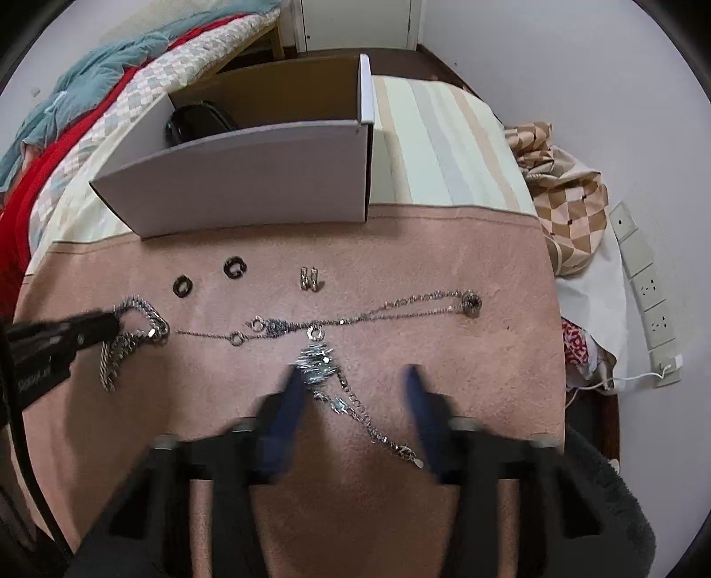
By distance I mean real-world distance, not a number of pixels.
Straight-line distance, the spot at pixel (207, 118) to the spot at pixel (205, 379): 213 mm.
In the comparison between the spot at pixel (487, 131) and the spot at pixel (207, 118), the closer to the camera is the spot at pixel (207, 118).
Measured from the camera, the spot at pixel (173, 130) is 162 mm away.
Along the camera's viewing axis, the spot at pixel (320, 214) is 156 mm out.
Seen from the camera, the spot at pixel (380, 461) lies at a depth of 112 mm.
